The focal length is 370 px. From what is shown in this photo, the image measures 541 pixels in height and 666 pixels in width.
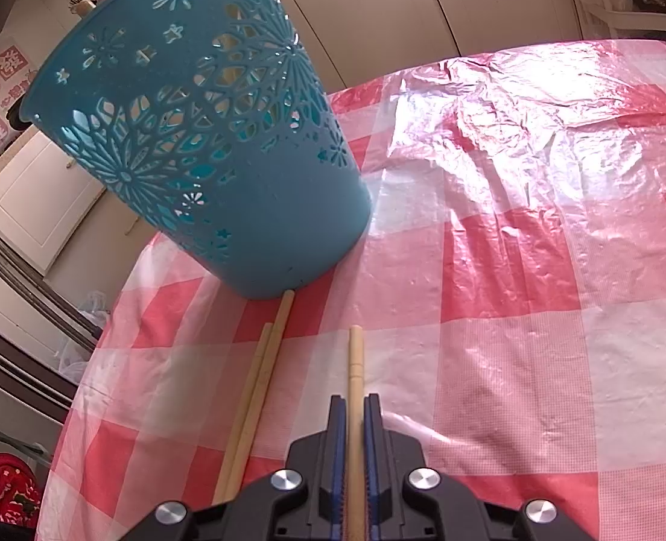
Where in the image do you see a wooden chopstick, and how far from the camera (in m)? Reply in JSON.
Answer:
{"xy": [355, 360], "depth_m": 0.137}

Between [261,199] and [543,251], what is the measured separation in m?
0.116

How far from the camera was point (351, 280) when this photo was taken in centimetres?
17.4

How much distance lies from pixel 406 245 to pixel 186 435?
0.142m

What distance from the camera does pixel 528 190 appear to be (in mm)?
155

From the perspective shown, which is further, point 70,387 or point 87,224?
point 87,224

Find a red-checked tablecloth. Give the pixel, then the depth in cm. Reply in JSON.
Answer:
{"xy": [568, 300], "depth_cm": 11.3}

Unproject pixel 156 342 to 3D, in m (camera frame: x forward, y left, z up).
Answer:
(0.227, 0.119, -0.045)

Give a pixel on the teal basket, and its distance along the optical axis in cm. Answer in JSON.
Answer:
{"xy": [212, 155], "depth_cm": 13.1}

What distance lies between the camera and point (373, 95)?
0.310 metres

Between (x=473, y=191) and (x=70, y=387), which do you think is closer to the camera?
(x=473, y=191)

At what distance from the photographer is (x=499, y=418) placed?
10.0 cm

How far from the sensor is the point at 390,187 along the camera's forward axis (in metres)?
0.208

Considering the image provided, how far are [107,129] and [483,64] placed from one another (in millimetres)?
286

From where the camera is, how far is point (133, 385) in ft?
0.692

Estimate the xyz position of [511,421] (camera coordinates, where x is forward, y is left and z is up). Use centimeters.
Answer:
(9.7, -5.5, -4.5)

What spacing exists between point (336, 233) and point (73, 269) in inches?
44.99

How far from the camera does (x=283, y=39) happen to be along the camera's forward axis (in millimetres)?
129

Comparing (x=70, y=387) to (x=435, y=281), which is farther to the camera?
(x=70, y=387)

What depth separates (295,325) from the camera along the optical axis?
0.172 m
